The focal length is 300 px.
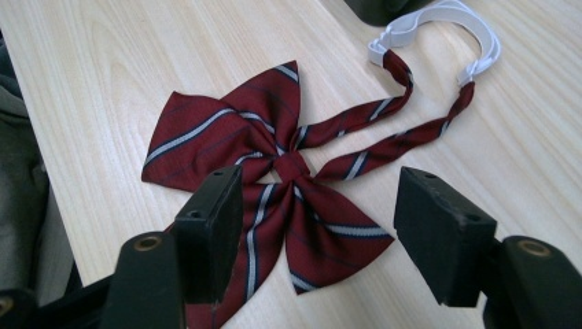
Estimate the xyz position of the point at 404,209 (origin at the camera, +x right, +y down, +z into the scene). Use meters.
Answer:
(0.038, 0.015, 0.099)

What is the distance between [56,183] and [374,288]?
20.8 centimetres

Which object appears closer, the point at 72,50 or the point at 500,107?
the point at 500,107

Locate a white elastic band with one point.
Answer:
[445,17]

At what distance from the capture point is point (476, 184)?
16.5 centimetres

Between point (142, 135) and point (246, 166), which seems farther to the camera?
point (142, 135)

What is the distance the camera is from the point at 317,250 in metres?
0.158

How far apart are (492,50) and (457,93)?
33mm

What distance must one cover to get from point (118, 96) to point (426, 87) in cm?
20.3

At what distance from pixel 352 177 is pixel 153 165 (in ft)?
0.388

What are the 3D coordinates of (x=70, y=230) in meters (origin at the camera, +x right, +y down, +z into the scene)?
(-0.138, 0.042, 0.186)

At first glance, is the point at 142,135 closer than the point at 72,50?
Yes

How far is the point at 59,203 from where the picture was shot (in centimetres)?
19.1

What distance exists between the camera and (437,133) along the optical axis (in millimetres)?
170

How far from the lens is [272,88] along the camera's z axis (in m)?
0.183

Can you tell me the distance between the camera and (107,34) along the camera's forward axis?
0.219 meters

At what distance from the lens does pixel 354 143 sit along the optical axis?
17.8cm

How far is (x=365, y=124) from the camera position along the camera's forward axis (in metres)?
0.178
